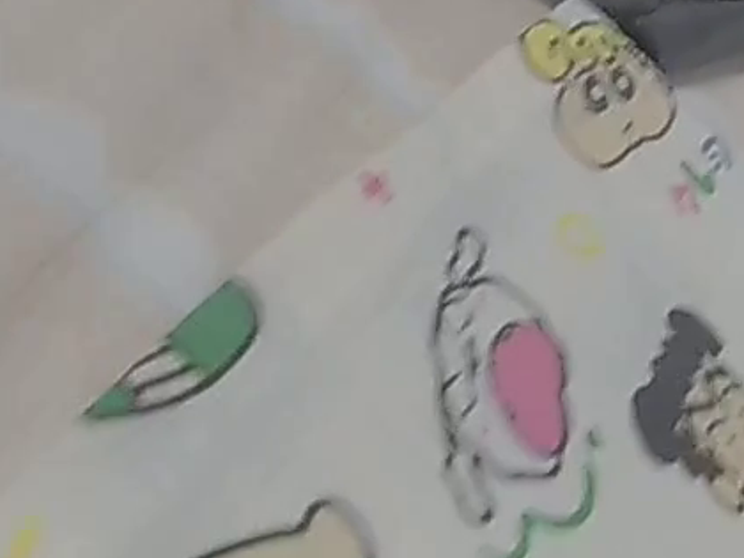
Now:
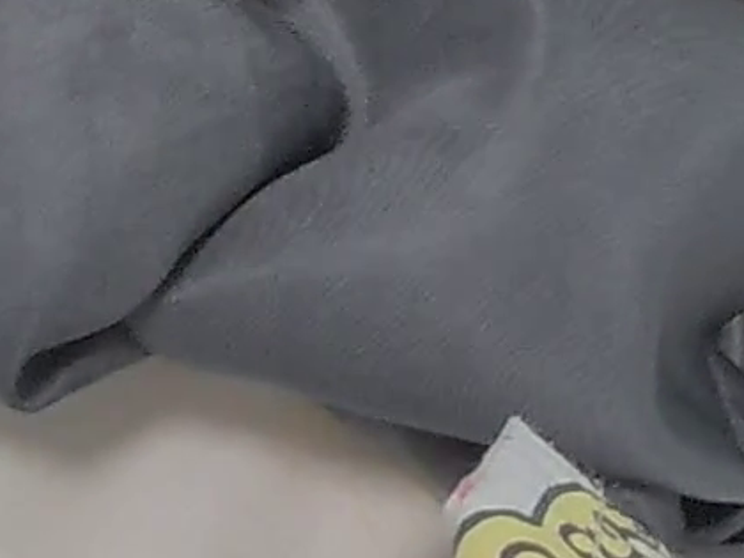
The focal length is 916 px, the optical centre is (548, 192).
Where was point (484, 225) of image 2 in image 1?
out of view
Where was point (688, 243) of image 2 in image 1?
out of view
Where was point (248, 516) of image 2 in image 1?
out of view
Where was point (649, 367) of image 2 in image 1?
out of view
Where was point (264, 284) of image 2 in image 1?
out of view
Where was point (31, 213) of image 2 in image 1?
out of view
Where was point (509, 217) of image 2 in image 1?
out of view
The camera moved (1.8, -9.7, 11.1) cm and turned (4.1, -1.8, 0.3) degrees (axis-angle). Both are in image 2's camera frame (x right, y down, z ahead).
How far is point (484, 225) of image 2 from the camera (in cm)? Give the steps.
Same point in image 1: out of view, so can't triangulate
Estimated depth ≈ 12.2 cm
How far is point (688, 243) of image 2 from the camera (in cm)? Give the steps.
Same point in image 1: out of view, so can't triangulate
Estimated depth ≈ 13.5 cm
